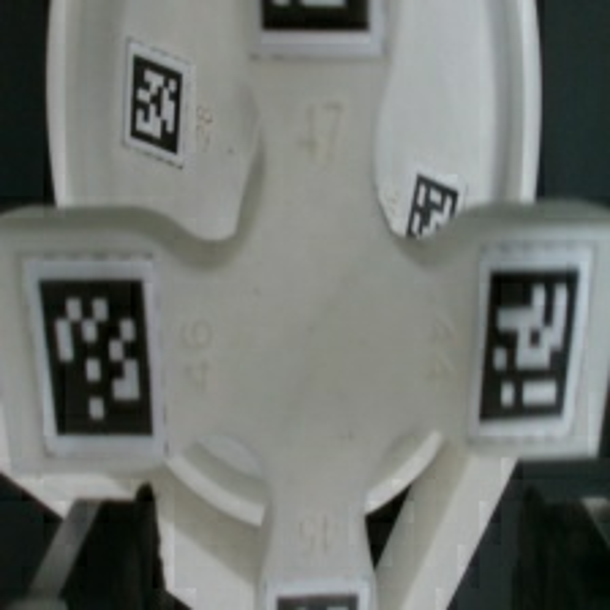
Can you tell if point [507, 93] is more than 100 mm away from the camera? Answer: yep
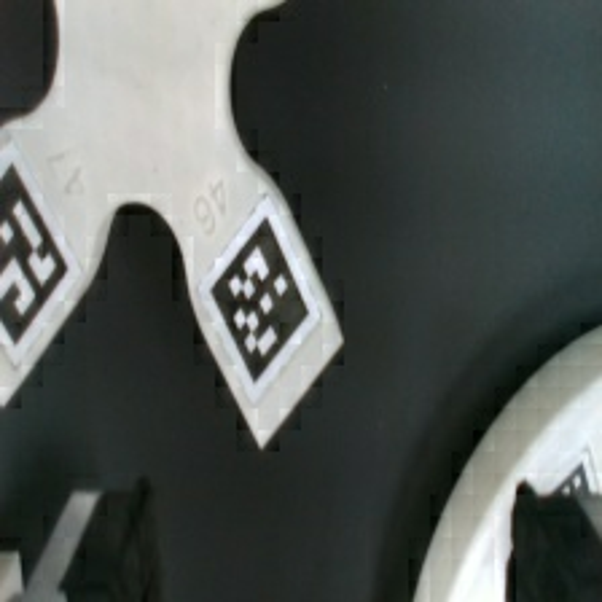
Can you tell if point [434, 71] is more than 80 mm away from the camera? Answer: yep
